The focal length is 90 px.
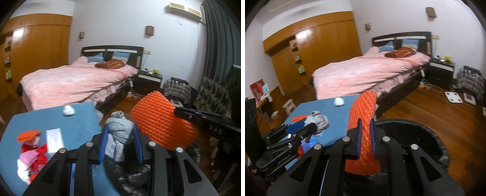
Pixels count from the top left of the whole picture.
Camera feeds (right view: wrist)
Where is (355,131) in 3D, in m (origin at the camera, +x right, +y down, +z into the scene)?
(-0.011, 0.034, 0.091)

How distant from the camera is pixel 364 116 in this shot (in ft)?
0.427

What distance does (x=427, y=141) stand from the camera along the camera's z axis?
238 mm

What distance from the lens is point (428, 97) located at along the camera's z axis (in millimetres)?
1150

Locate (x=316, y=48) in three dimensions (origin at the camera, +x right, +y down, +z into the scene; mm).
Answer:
(-1666, -1682, 2463)

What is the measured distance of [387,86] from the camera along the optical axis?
101.1 cm

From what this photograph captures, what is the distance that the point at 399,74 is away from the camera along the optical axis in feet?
3.459

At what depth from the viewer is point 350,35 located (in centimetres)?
289.7

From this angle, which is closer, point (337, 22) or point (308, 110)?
point (308, 110)

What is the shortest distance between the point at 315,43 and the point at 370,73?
2.771m

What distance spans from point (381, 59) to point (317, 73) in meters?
1.143

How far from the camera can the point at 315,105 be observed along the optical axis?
57.9cm

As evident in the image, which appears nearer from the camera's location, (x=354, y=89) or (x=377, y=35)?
(x=354, y=89)

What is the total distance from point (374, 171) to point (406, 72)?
1.254 meters

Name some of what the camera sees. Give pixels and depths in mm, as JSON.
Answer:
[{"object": "black bin", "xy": [418, 136], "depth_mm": 272}]

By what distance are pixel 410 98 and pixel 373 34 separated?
8.089 feet

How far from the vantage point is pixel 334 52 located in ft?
9.424

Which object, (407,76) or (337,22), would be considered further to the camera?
(337,22)
